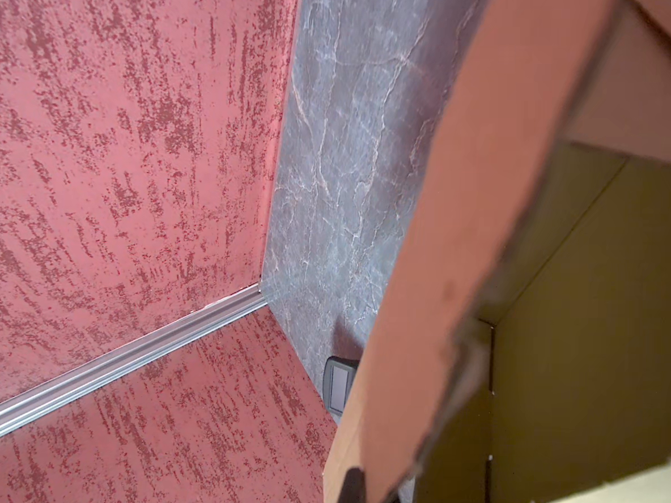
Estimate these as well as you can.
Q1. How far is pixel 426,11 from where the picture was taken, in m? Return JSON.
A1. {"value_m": 0.233}

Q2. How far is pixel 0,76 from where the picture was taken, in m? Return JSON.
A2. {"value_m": 0.285}

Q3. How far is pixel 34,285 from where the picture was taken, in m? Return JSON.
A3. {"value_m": 0.454}

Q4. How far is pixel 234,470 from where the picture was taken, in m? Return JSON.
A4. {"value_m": 0.645}

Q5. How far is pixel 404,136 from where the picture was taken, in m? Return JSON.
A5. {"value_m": 0.285}

